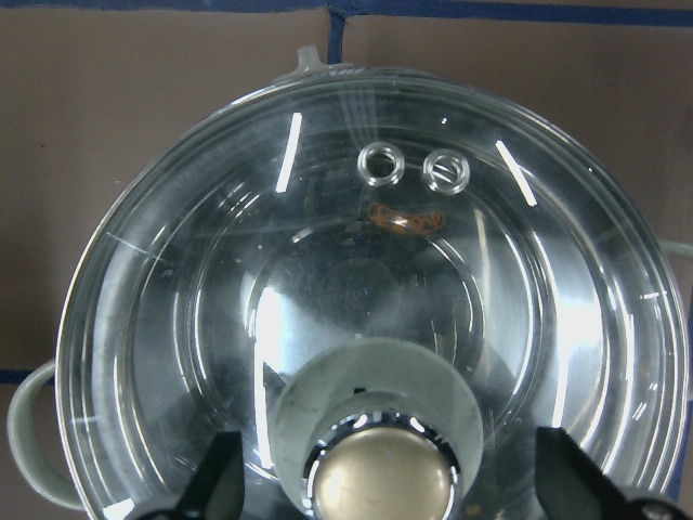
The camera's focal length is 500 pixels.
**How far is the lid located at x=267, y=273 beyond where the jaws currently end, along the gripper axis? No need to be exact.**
The lid located at x=267, y=273 is 5 in ahead.

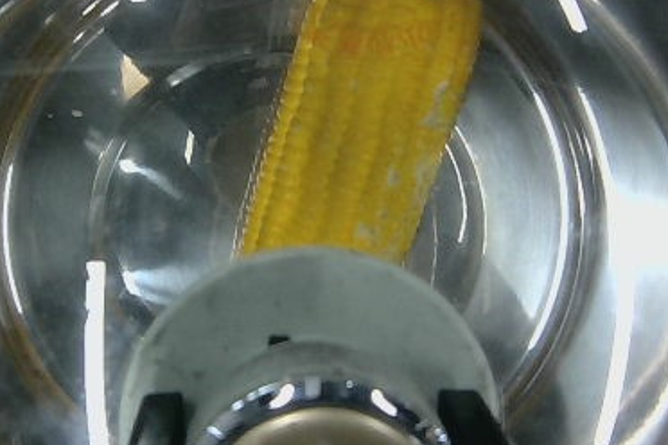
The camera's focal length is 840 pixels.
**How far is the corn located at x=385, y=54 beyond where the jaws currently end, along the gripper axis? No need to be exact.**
The corn located at x=385, y=54 is 3 in ahead.

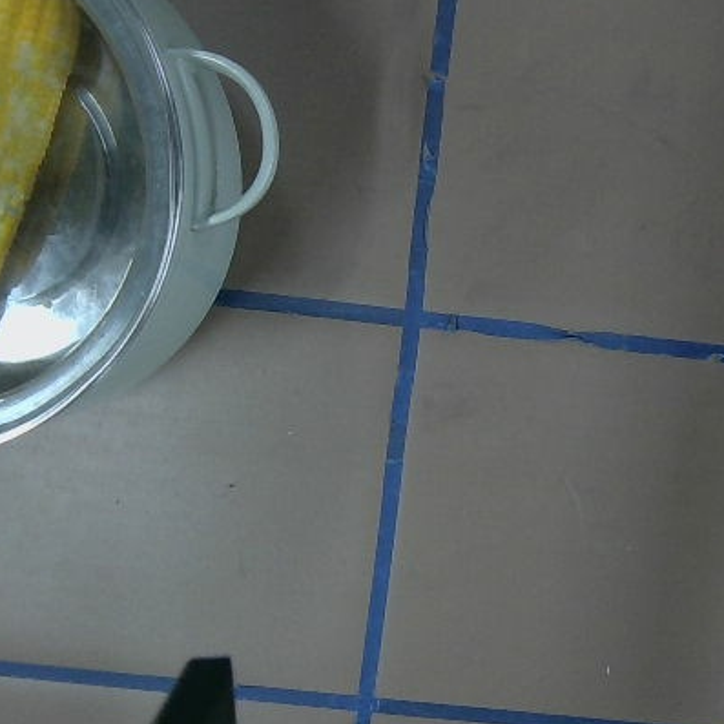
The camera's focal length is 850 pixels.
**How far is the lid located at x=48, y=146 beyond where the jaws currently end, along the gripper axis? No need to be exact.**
The lid located at x=48, y=146 is 11 in ahead.

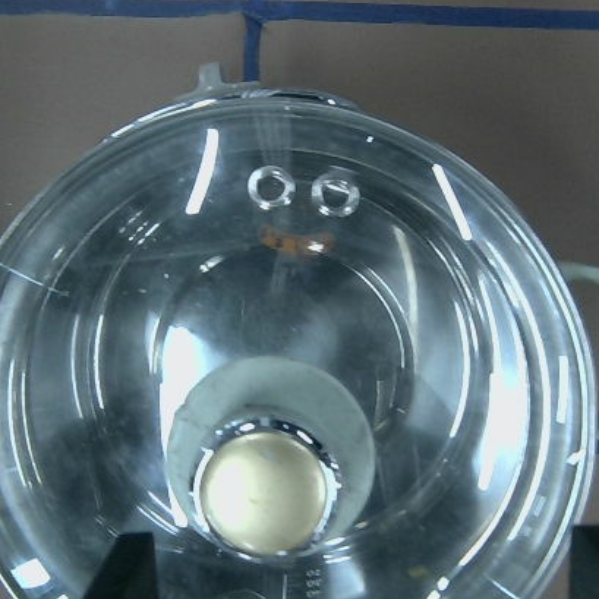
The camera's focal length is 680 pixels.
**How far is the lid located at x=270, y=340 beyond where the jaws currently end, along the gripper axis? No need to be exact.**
The lid located at x=270, y=340 is 7 in ahead.

